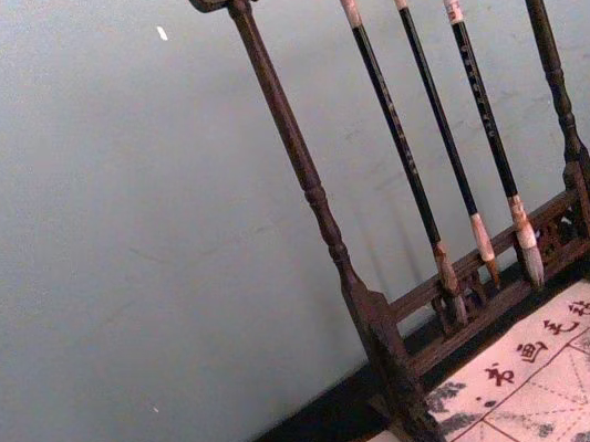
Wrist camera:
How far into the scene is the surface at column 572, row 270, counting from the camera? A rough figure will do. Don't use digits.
thirty-four centimetres
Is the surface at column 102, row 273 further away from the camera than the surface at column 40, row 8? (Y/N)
Y
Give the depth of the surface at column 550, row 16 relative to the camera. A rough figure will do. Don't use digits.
forty-five centimetres
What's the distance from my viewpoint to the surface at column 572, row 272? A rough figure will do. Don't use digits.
thirty-four centimetres
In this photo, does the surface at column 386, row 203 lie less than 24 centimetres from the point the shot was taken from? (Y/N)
N
